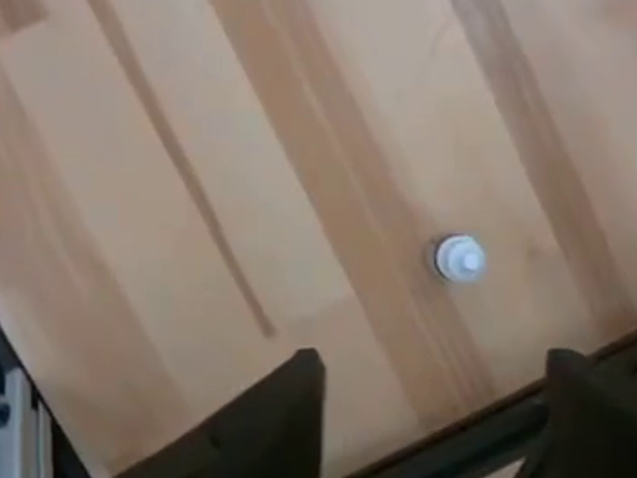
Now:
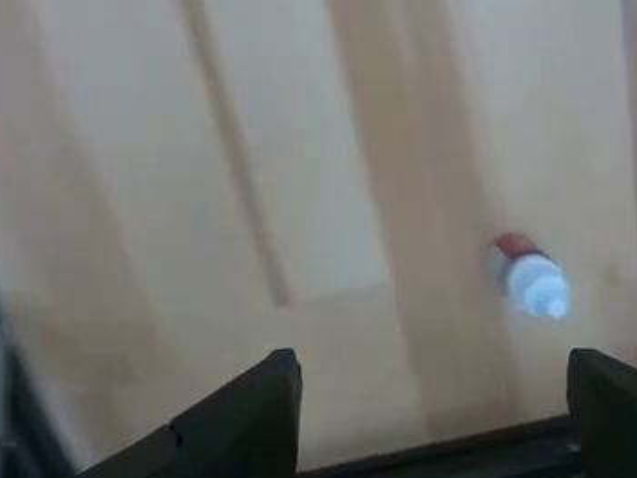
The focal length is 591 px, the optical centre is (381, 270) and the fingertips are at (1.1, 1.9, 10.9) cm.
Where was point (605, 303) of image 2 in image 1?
[537, 275]
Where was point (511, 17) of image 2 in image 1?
[393, 71]
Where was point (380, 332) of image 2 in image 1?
[357, 341]
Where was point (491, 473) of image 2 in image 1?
[480, 443]
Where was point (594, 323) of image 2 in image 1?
[536, 295]
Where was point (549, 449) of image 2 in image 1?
[525, 410]
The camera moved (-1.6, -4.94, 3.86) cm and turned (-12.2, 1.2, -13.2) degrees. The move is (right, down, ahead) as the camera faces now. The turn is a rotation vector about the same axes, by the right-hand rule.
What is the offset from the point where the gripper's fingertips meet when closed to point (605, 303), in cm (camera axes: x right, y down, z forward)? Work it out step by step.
Same point in image 1: (537, 275)
Lens distortion: small
Without the rotation = (537, 275) rotated by (12.2, -1.2, 13.2) degrees = (535, 184)
Parallax in y = 184 - 303 = -119 px
Pixels from centre = 184 - 270 = -86 px
Depth = (focal length * move down - pixels from centre * move ahead) / parallax = (591 * (-4.94) - (-86) * 3.86) / (-119) = (-2919.54 - (-331.96)) / (-119) = -2587.58 / (-119) = 21.7 cm
Right of the camera = (x - centre x) * depth / focal length = (605 - 381) * 21.7 / 591 = 8.2 cm
Down from the camera = (y - centre y) * depth / focal length = (303 - 270) * 21.7 / 591 = 1.2 cm
From the fingertips = (right, down, depth) - fingertips = (8.2, 1.2, 21.7) - (1.1, 1.9, 10.9) = (7.1, -0.7, 10.8) cm
Between the fingers? no
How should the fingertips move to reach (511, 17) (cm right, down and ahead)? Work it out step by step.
Same point in image 1: (393, 71)
Lens distortion: small
Without the rotation = (393, 71) rotated by (12.2, -1.2, 13.2) degrees = (446, -73)
Parallax in y = -73 - 17 = -90 px
Pixels from centre = -73 - 270 = -343 px
Depth = (focal length * move down - pixels from centre * move ahead) / parallax = (591 * (-4.94) - (-343) * 3.86) / (-90) = (-2919.54 - (-1323.98)) / (-90) = -1595.56 / (-90) = 17.7 cm
Right of the camera = (x - centre x) * depth / focal length = (511 - 381) * 17.7 / 591 = 3.9 cm
Down from the camera = (y - centre y) * depth / focal length = (17 - 270) * 17.7 / 591 = -7.6 cm
From the fingertips = (right, down, depth) - fingertips = (3.9, -7.6, 17.7) - (1.1, 1.9, 10.9) = (2.8, -9.5, 6.8) cm
Between the fingers? no
